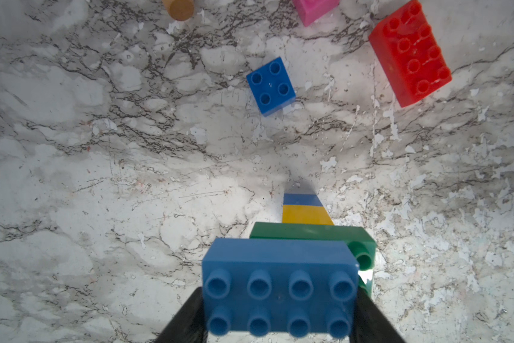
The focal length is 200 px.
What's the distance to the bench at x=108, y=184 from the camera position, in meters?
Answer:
0.207
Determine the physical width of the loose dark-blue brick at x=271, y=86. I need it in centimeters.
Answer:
3.1
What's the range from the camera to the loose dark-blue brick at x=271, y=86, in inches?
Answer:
6.4
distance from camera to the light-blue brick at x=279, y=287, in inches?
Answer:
3.1
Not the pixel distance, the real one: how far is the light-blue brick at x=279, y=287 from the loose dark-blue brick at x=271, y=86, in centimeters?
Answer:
13.7
